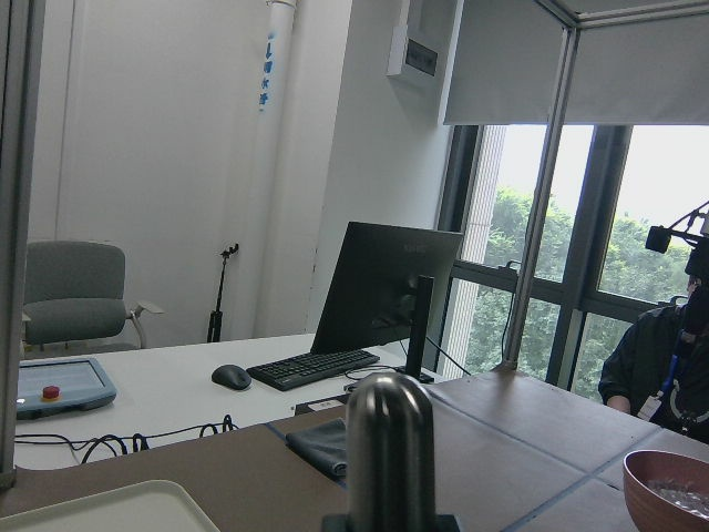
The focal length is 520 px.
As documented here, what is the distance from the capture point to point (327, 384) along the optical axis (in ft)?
4.523

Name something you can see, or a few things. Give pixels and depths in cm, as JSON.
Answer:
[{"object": "person", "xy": [665, 354], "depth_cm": 183.3}, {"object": "monitor", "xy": [381, 288], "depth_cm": 126.3}]

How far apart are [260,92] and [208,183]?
0.554m

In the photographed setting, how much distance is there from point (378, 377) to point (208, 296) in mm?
2914

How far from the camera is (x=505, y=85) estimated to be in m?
2.699

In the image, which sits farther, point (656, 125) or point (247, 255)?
point (247, 255)

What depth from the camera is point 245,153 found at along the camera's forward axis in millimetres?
2789

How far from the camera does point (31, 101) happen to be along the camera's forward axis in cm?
54.1

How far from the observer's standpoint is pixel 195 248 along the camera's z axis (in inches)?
110.50

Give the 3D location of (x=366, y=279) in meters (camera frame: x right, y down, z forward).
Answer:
(0.026, 0.025, 1.205)

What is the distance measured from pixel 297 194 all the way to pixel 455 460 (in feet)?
6.364

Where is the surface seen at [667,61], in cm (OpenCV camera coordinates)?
(134.3, -89.3, 220.5)

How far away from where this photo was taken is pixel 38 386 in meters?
1.049

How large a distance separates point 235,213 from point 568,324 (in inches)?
73.76

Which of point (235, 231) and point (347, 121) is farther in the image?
point (235, 231)

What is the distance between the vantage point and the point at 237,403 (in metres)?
1.170

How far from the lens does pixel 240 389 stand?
4.119 ft

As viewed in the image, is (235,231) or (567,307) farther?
(235,231)
